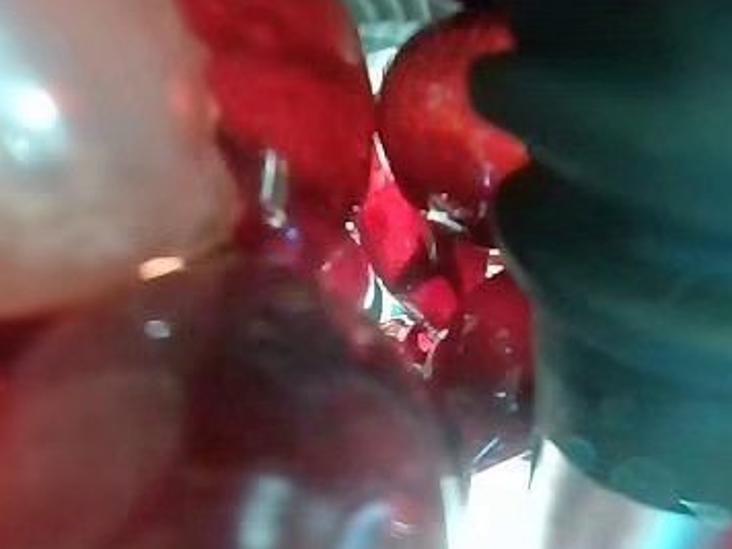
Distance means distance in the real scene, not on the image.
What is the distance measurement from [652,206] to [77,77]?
5.7 centimetres

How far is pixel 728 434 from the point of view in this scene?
0.210 ft

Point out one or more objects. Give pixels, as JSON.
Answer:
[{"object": "red grapes", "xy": [206, 541]}]

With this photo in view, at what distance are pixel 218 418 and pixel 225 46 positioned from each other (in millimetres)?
51

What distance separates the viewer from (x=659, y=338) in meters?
0.061

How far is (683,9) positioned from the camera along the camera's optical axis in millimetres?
53

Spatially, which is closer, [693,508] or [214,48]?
[693,508]

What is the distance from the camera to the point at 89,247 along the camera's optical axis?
78mm

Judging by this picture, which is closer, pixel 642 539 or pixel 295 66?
pixel 642 539

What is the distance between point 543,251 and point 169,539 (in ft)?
0.159

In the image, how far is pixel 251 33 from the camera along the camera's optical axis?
97 millimetres

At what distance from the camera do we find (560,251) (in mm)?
66

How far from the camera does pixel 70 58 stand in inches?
2.79

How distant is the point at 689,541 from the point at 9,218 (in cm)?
8.4

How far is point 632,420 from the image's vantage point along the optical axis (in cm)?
6.7

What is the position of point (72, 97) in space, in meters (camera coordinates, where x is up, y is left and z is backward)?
(0.017, 0.029, -0.072)

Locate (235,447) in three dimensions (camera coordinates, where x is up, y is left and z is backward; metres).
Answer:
(-0.019, 0.014, -0.070)
